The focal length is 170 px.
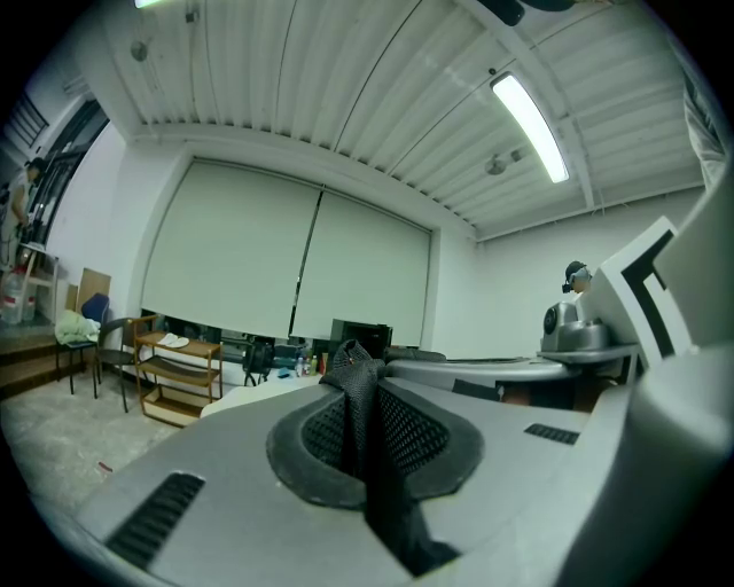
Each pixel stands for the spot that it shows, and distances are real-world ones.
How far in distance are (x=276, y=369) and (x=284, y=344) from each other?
75.8 cm

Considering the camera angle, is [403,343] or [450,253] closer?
[403,343]

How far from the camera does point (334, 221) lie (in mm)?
1925

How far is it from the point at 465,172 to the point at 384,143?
98.2 cm

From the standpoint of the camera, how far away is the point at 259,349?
1.418m

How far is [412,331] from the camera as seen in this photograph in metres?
2.297

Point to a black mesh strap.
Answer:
[373,459]

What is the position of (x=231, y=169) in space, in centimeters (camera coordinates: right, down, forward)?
(-155.9, -139.3, 141.0)

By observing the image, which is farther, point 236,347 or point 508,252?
point 508,252

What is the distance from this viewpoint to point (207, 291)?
4.303ft

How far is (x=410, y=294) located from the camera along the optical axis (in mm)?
2321

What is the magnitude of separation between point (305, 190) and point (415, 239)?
5.316 ft

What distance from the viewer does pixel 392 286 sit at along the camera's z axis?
220.8cm

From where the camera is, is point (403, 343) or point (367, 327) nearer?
point (367, 327)

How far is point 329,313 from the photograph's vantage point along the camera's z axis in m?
1.837

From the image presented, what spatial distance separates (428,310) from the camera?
2362 millimetres

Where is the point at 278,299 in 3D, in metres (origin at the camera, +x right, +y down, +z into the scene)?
(-0.904, 0.080, 1.616)

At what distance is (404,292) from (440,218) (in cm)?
126.0
